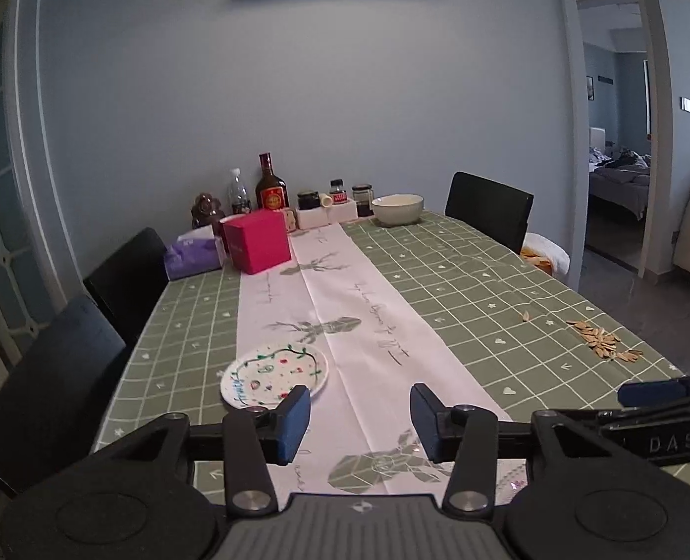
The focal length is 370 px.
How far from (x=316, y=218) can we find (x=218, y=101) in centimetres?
48.8

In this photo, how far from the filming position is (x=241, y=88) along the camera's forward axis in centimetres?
99.8

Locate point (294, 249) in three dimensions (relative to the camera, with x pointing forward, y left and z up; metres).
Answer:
(0.936, 0.127, 0.078)

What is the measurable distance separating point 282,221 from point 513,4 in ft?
4.06

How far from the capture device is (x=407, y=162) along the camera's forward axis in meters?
1.20

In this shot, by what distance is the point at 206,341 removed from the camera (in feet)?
1.91

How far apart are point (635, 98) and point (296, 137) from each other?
5430mm

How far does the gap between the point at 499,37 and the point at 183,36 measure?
1.09 m

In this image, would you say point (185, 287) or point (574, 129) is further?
point (574, 129)

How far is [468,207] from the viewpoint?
0.99 metres

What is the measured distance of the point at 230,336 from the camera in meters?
0.59

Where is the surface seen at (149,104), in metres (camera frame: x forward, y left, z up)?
(0.943, 0.609, 0.556)

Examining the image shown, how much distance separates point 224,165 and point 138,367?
73.9 centimetres

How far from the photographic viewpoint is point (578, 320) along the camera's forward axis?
488 mm

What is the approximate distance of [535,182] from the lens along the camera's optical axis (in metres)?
1.34

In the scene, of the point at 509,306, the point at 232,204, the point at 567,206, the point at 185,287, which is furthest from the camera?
the point at 567,206

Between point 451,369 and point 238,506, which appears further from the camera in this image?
point 451,369

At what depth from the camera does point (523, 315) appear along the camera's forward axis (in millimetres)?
521

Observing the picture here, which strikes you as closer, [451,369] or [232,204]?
[451,369]

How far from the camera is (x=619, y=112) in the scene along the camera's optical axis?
12.841 ft

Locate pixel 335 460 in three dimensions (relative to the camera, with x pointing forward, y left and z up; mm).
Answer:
(334, 11, -177)

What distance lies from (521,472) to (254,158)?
1.08m

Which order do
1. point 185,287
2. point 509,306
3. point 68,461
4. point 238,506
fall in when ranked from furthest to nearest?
point 185,287 → point 509,306 → point 68,461 → point 238,506
